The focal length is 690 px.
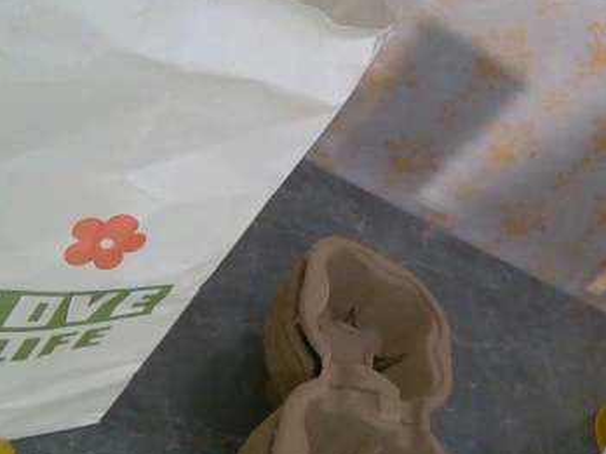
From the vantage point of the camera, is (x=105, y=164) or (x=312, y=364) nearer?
(x=105, y=164)

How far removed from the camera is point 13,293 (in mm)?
229

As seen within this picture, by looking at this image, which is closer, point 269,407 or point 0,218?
point 0,218

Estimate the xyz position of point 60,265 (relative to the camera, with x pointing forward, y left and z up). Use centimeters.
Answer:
(22.7, 7.8, -1.2)

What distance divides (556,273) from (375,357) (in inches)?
14.03

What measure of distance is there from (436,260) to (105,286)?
41.6 centimetres

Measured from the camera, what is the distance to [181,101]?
0.610 feet

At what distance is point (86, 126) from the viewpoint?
0.182m

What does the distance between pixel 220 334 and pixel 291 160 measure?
23.2 centimetres

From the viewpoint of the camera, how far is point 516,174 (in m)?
0.641

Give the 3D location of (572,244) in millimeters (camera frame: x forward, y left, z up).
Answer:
(701, -283, -18)

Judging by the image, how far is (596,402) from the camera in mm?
608

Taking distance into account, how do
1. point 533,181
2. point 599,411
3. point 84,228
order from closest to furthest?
point 84,228
point 599,411
point 533,181

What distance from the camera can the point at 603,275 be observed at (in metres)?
0.730

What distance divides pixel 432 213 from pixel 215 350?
315 mm

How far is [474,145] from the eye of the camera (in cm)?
62.1

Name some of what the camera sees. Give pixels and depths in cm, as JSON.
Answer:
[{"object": "white paper bag", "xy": [100, 145], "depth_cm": 19.0}]

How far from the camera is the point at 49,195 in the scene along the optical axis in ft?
0.656
